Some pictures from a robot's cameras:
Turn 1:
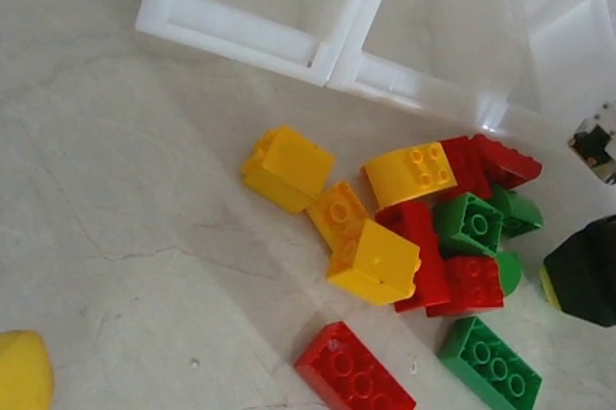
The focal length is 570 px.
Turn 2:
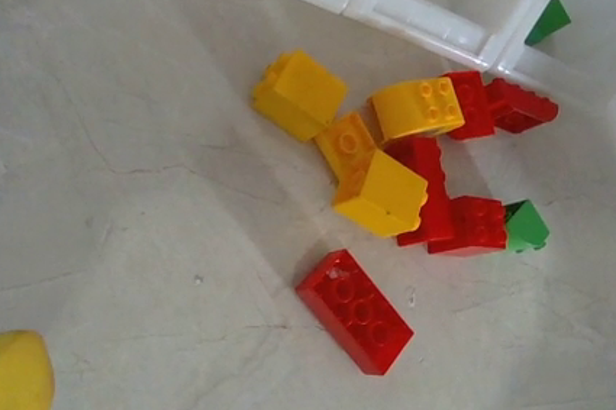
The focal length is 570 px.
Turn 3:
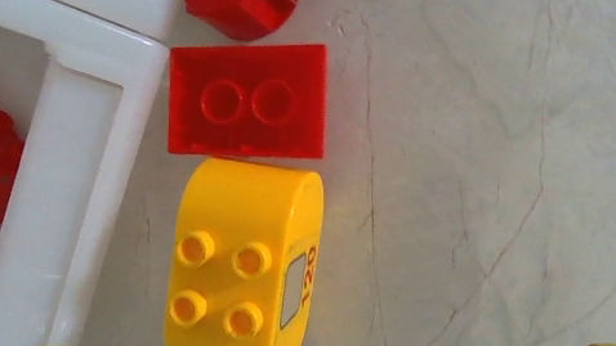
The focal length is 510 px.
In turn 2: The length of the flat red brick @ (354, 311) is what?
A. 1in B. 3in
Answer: B
